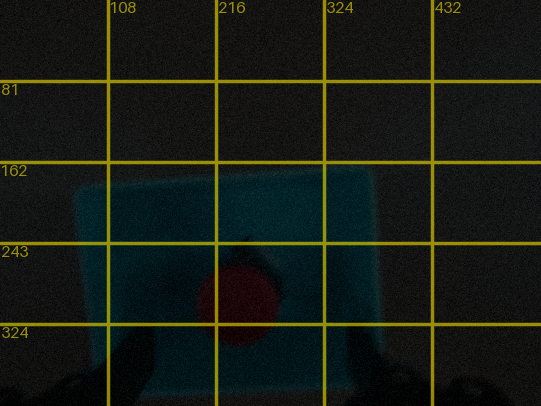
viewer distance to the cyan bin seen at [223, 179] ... 16.3 cm
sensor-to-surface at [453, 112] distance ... 21.4 cm
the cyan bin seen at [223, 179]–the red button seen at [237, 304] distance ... 6.0 cm
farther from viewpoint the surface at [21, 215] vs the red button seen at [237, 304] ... the surface at [21, 215]
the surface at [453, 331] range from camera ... 22.7 cm
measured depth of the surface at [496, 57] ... 21.0 cm
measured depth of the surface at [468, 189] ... 21.8 cm
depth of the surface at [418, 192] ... 22.0 cm
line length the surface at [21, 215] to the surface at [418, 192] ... 27.8 cm
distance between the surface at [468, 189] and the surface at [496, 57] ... 8.6 cm
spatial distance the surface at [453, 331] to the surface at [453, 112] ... 15.1 cm
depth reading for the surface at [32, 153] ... 22.7 cm
